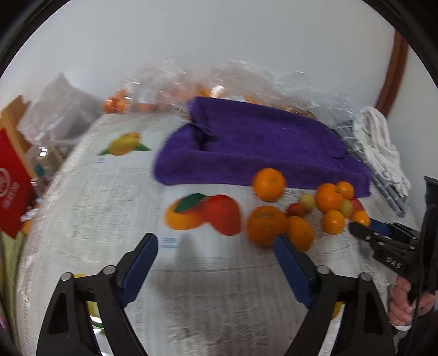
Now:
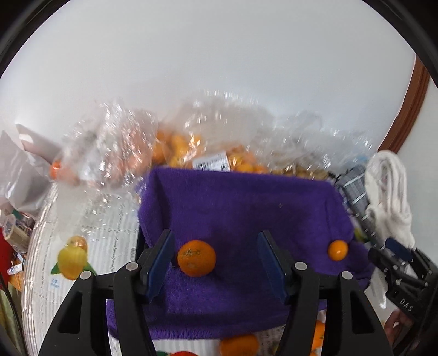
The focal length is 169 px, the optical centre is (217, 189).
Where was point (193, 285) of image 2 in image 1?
[229, 151]
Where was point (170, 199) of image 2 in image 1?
[207, 114]
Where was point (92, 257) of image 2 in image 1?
[144, 140]
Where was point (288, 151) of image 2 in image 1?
[287, 99]
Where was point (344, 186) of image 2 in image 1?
[335, 129]
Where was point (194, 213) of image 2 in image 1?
[225, 122]
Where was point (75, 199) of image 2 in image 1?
[127, 118]
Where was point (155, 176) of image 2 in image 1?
[198, 100]
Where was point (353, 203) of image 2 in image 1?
[342, 138]
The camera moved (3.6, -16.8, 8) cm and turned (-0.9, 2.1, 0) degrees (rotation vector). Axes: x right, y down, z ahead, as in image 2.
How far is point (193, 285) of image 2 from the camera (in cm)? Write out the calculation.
Same point in image 1: (229, 151)
Lens distortion: too large to triangulate
Estimated depth ≈ 16.6 cm
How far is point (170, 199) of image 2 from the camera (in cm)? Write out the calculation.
Same point in image 1: (207, 114)
Lens distortion: too large to triangulate
Estimated depth ≈ 23.0 cm
